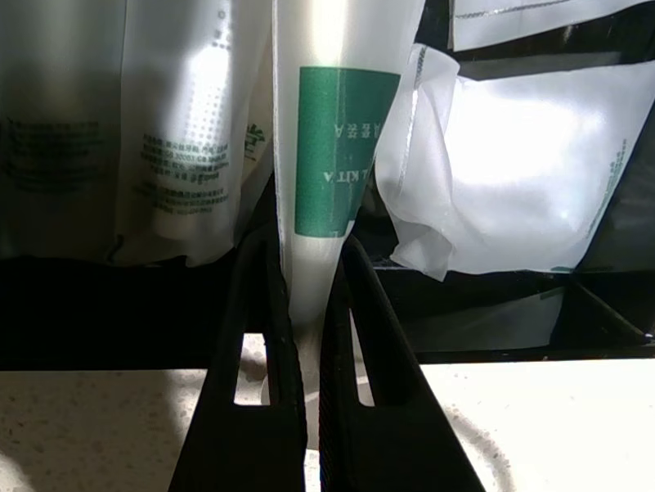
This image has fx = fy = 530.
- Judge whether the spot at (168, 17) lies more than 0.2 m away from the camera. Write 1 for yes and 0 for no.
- 0
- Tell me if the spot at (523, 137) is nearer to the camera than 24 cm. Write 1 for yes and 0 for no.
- 1
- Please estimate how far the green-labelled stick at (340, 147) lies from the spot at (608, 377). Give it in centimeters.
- 20.3 cm.
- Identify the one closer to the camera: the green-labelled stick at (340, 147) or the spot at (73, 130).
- The green-labelled stick at (340, 147).
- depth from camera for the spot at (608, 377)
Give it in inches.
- 9.5 in.
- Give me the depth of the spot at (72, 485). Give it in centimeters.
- 19.3 cm.
